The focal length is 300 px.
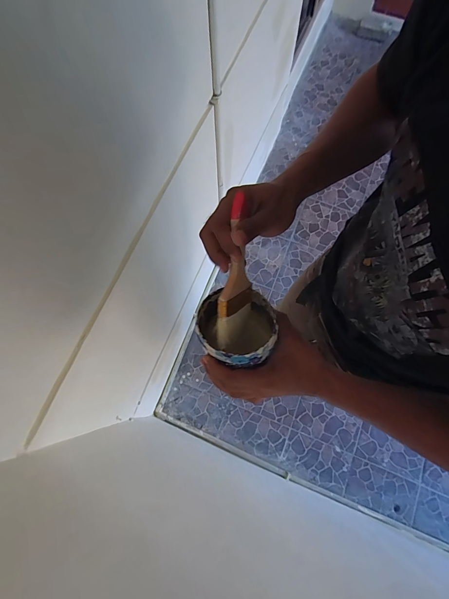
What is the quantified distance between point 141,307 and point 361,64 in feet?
6.893

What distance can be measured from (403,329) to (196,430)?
3.977 feet

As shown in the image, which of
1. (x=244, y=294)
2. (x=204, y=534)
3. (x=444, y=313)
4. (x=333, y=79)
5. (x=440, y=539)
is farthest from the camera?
(x=333, y=79)

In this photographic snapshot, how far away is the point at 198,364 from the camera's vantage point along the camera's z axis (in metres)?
1.443

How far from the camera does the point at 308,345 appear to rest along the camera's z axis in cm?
40.3

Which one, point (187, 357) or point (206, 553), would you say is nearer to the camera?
point (206, 553)

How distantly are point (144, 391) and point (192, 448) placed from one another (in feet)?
1.235

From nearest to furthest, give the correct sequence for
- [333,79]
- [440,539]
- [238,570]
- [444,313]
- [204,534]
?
[444,313] < [238,570] < [204,534] < [440,539] < [333,79]

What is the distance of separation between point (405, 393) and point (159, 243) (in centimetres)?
91.8

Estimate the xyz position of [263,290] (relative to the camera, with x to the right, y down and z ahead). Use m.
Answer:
(0.199, -0.044, 1.550)

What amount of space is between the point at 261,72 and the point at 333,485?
5.722ft

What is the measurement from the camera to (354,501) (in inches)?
49.72

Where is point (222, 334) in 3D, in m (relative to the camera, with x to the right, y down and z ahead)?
(-0.002, 0.044, 0.379)

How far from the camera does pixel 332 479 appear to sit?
1.304m

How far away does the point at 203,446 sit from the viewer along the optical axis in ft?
4.344

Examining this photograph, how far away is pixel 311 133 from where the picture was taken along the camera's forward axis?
5.868 ft

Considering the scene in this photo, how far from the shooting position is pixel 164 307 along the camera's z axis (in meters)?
1.211

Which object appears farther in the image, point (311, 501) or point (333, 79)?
point (333, 79)

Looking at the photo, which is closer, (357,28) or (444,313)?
(444,313)

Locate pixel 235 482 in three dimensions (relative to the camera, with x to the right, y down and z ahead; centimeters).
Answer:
(4.7, 75.9, 124.8)

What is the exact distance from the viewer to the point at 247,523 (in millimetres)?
1125

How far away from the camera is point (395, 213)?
308mm

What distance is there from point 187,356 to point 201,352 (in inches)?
2.96
